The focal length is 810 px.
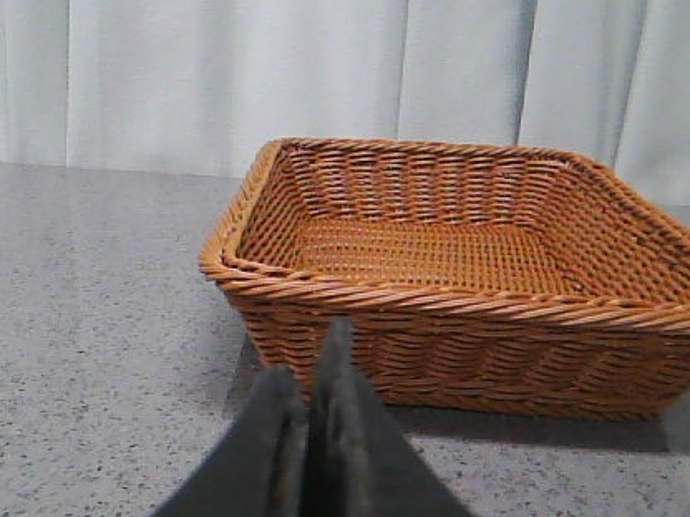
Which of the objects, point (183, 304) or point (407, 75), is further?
point (407, 75)

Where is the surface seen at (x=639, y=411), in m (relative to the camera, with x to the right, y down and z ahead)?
(0.128, 0.067, 0.363)

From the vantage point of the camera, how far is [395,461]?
9.1 centimetres

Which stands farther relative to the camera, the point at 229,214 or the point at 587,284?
the point at 587,284

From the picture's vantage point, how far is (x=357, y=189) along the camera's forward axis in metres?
0.630

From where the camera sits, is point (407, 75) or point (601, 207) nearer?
point (601, 207)

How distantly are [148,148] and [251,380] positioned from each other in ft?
1.517

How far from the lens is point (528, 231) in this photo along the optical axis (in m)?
0.616

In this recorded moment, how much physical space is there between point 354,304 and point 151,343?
0.148 m

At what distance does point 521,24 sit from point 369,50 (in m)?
0.143

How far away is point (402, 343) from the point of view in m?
0.329

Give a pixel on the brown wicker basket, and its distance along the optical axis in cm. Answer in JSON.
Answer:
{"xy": [485, 320], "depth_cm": 31.6}

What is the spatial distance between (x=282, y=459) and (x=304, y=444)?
0.013m

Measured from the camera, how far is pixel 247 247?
40.2cm

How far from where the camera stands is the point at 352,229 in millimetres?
602

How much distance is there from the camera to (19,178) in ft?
2.430

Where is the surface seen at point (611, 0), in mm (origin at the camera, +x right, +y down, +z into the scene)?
(241, -234, 746)

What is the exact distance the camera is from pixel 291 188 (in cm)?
60.3
